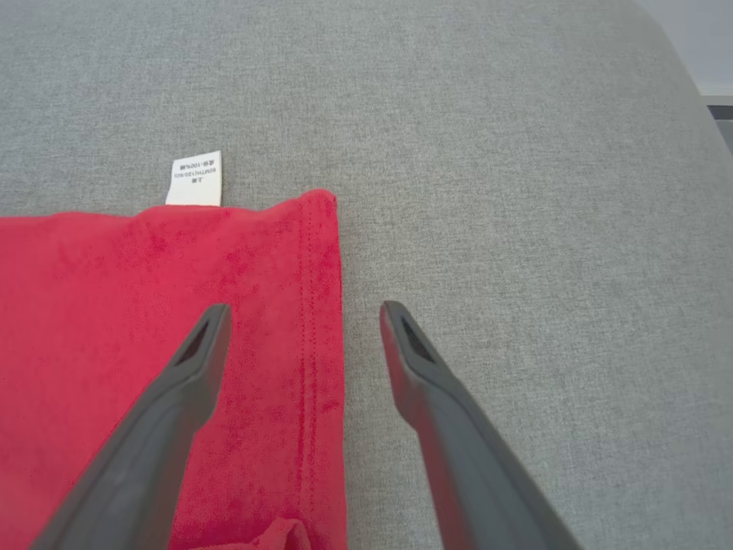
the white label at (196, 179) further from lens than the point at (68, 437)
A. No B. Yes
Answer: B
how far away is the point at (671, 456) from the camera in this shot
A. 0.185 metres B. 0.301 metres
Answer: A
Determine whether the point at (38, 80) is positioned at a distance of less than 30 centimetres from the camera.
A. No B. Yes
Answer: B
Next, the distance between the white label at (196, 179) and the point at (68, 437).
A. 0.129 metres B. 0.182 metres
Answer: A
